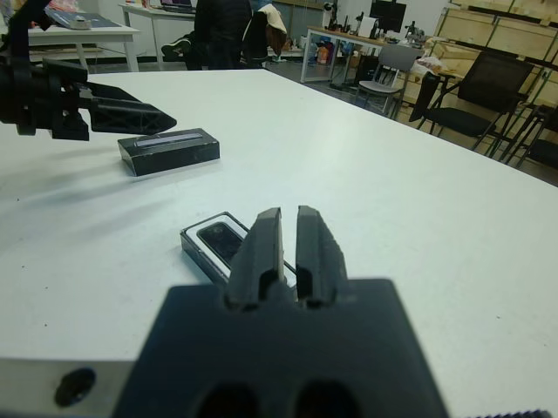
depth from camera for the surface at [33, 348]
15.5 cm.

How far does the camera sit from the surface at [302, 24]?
406.7 cm.

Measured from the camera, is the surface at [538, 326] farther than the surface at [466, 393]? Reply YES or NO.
YES.

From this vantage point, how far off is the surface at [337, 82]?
377.4 cm.

